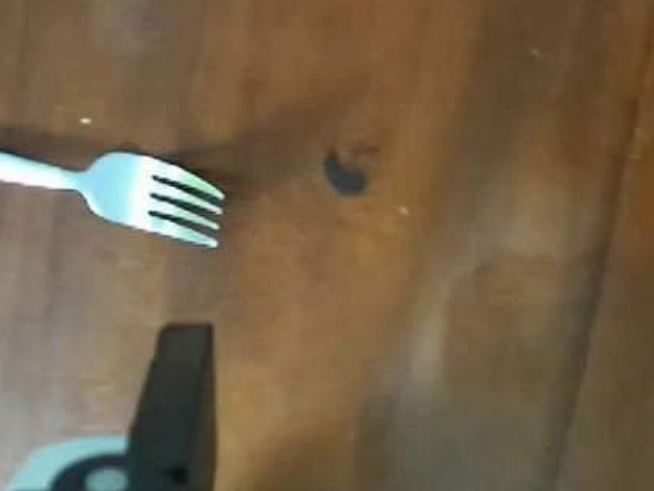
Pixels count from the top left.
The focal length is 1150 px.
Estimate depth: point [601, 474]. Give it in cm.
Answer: 41.6
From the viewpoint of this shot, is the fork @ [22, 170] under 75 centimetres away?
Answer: yes
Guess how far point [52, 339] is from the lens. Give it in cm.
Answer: 47.5
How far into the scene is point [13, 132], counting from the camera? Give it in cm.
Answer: 46.5
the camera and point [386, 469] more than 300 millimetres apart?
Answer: yes
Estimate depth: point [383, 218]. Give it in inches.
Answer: 16.7
